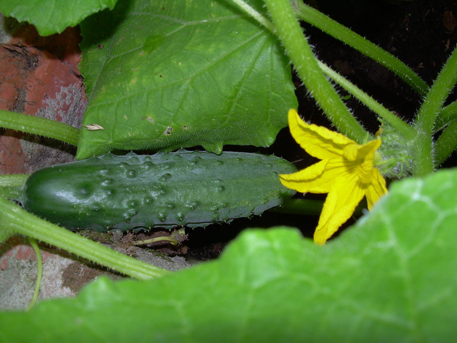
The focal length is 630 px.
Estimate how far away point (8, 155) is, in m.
0.268
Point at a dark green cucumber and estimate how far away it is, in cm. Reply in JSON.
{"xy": [157, 189], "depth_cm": 25.4}
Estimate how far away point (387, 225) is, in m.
0.150
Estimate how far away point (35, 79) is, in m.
0.268
